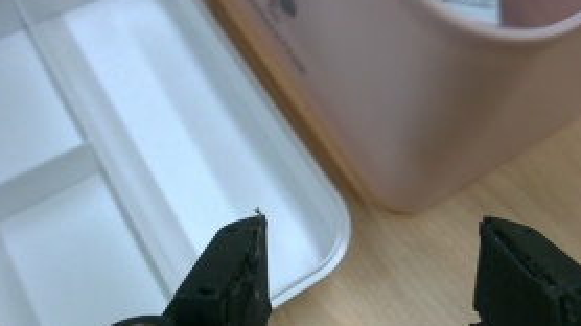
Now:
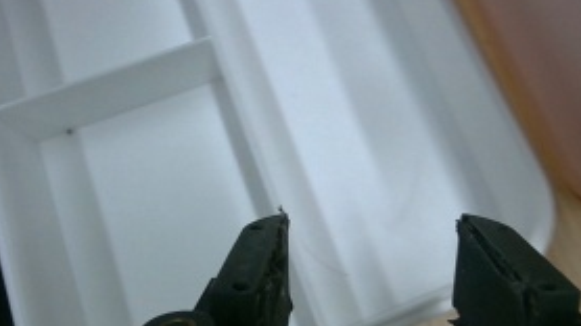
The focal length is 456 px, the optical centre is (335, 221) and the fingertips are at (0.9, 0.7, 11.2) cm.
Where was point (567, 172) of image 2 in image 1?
[369, 190]
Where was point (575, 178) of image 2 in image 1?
[376, 194]
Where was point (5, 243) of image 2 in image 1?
out of view
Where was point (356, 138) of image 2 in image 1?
[217, 194]
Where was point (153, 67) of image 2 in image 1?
[50, 167]
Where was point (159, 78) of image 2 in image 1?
[57, 174]
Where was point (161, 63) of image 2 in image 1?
[58, 163]
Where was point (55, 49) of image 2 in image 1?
out of view
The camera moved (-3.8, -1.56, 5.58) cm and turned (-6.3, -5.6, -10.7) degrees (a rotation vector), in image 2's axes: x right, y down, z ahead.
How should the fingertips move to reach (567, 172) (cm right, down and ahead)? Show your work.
Same point in image 1: (369, 190)
Lens distortion: small
Without the rotation = (369, 190) rotated by (6.3, 5.6, 10.7) degrees = (425, 150)
Shift in x = 425 - 567 = -142 px
Pixels from centre = 425 - 335 = 90 px
Depth = (focal length * move right - pixels from centre * move ahead) / shift = (456 * (-3.8) - 90 * 5.58) / (-142) = (-1732.8 - 502.2) / (-142) = -2235 / (-142) = 15.7 cm
Right of the camera = (x - centre x) * depth / focal length = (567 - 335) * 15.7 / 456 = 8.0 cm
Down from the camera = (y - centre y) * depth / focal length = (172 - 221) * 15.7 / 456 = -1.7 cm
From the fingertips = (right, down, depth) - fingertips = (8.0, -1.7, 15.7) - (0.9, 0.7, 11.2) = (7.1, -2.4, 4.5) cm
Between the fingers? no
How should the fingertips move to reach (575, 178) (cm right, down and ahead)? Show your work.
Same point in image 1: (376, 194)
Lens distortion: small
Without the rotation = (376, 194) rotated by (6.3, 5.6, 10.7) degrees = (431, 155)
Shift in x = 431 - 575 = -144 px
Pixels from centre = 431 - 335 = 96 px
Depth = (focal length * move right - pixels from centre * move ahead) / shift = (456 * (-3.8) - 96 * 5.58) / (-144) = (-1732.8 - 535.68) / (-144) = -2268.48 / (-144) = 15.8 cm
Right of the camera = (x - centre x) * depth / focal length = (575 - 335) * 15.8 / 456 = 8.3 cm
Down from the camera = (y - centre y) * depth / focal length = (178 - 221) * 15.8 / 456 = -1.5 cm
From the fingertips = (right, down, depth) - fingertips = (8.3, -1.5, 15.8) - (0.9, 0.7, 11.2) = (7.4, -2.2, 4.6) cm
Between the fingers? no
